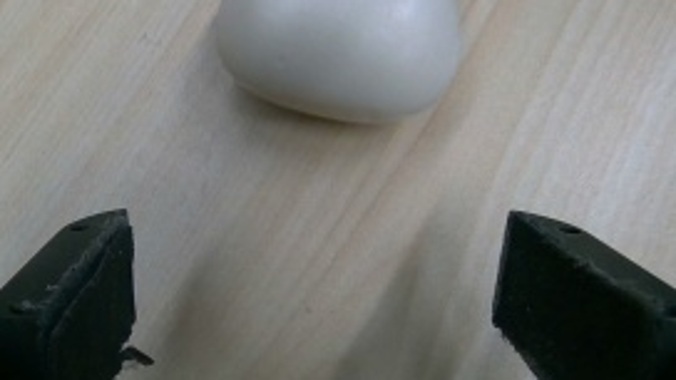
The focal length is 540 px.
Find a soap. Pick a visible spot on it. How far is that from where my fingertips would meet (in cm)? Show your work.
Where the fingertips would meet: pixel (314, 247), depth ≈ 11.4 cm
Soap: pixel (344, 16), depth ≈ 10.4 cm
Forward = object depth − fingertip depth = 10.4 − 11.4 = -1.0 cm
Right of the fingertips ≈ 0.5 cm
Down from the fingertips ≈ -4.5 cm
Distance = √(forward² + right² + down²) = √((-1.0)² + 0.5² + (-4.5)²) = 4.6 cm
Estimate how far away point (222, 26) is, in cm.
11.3
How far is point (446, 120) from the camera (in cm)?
13.1
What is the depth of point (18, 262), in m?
0.127
